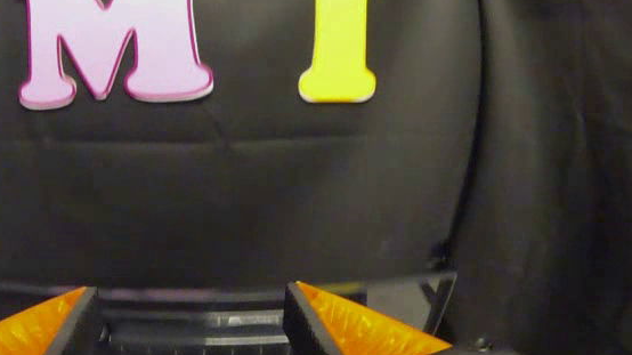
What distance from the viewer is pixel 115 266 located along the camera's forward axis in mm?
627

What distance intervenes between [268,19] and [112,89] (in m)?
0.304

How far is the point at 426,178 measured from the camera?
773mm

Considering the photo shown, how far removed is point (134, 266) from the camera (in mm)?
639

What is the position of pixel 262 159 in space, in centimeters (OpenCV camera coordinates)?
(-9.3, -3.7, 65.3)

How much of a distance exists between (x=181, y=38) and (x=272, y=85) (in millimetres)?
179

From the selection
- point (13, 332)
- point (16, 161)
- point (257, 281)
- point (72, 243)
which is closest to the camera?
point (13, 332)

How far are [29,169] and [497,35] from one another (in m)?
0.982

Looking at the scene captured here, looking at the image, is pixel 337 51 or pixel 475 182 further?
pixel 475 182

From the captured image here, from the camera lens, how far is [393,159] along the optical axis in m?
0.734

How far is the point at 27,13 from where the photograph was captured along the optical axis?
0.443m

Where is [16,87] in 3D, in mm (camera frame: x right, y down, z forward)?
(-509, -175, 477)

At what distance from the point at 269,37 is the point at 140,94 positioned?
0.817 ft

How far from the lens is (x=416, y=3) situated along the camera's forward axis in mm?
661

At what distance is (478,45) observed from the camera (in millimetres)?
728

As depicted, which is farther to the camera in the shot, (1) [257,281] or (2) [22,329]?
(1) [257,281]

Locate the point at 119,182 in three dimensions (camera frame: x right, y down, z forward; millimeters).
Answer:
(-338, 15, 586)

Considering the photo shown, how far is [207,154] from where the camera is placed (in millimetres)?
620

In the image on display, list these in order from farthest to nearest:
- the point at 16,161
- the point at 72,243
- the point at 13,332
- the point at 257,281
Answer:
the point at 257,281 → the point at 72,243 → the point at 16,161 → the point at 13,332

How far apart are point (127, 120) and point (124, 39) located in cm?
16.1

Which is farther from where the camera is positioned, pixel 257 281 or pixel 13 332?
pixel 257 281

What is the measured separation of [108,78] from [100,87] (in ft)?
0.076

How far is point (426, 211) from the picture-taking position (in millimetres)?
800
